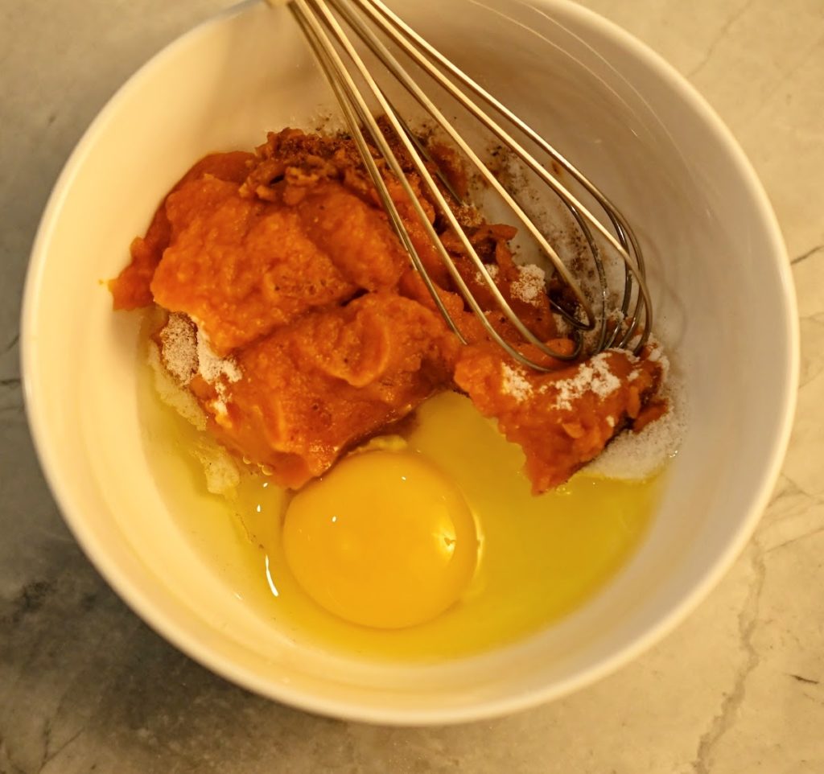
how far away is the egg yolk at (x=381, y=540) from the camera in this shot
Roughly is fine. Write numbers in words.
=> two hundred sixty millimetres
how far away is the raw egg at (x=405, y=539) from the camera in this shot
Roughly is fine. Write numbers in words.
=> two hundred sixty millimetres
how far away is the orange puree mound at (x=357, y=314) from the camera in this shot
Roughly is fine. Write numbers in words.
=> two hundred fifty-two millimetres
